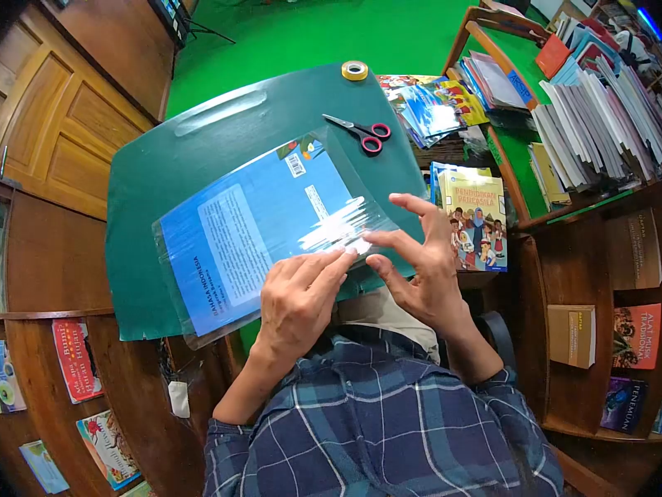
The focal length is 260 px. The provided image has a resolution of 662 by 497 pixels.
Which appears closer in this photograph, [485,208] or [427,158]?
[485,208]

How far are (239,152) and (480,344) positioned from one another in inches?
17.65

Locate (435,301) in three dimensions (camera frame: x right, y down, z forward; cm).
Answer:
(10.1, 5.1, 22.9)

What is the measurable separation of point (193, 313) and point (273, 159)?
26.3 cm

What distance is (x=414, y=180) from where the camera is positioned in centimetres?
36.1

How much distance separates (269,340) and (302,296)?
0.224ft

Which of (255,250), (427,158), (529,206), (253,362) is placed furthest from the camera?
(427,158)

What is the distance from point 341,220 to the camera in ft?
1.130

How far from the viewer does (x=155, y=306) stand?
34.2 centimetres

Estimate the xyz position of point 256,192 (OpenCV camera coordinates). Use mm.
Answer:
(-110, -83, 361)

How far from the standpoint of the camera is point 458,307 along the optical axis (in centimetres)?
24.2

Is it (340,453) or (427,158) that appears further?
(427,158)

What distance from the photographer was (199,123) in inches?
15.82

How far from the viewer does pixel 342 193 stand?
0.353 m

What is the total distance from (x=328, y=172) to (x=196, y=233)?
222mm

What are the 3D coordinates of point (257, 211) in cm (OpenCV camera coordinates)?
(-10.6, -5.4, 35.6)

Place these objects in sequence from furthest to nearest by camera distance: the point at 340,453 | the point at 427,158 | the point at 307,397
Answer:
the point at 427,158
the point at 307,397
the point at 340,453

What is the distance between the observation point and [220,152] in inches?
14.70

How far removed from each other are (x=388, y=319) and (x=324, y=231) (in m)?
0.245

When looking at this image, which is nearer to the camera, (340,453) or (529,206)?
(340,453)

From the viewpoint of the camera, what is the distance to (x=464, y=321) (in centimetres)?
25.0

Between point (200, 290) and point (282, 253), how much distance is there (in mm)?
140

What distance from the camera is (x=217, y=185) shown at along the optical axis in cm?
36.3
